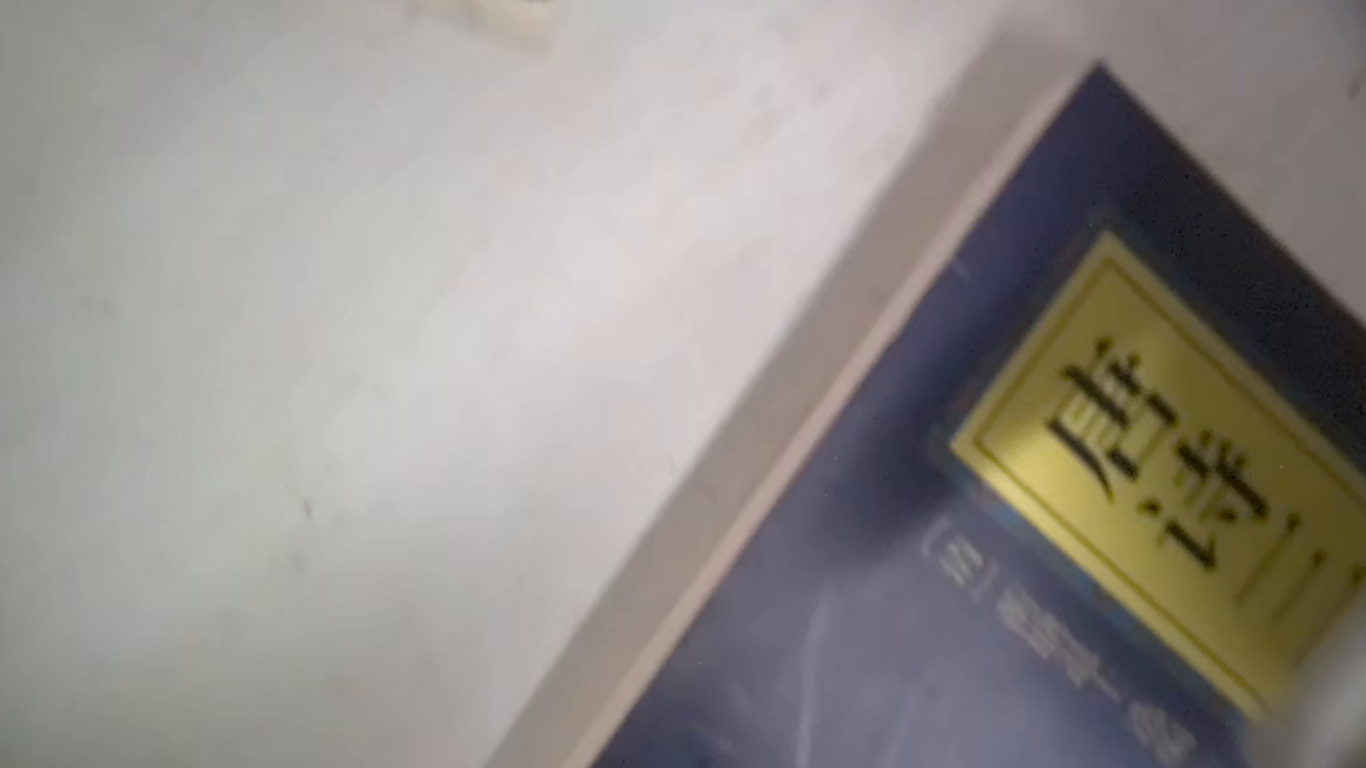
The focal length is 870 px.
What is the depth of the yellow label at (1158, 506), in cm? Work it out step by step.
Actual size ≈ 3.2 cm
Edges: (1094, 579), (1269, 384)
Size in the image = √((1269 − 1094)² + (579 − 384)²) = 262 px
Distance = focal length × actual size ÷ size in the image = 870 × 3.2 ÷ 262 = 10.6 cm
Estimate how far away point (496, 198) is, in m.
0.11
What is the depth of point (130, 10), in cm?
10.4
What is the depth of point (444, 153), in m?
0.11
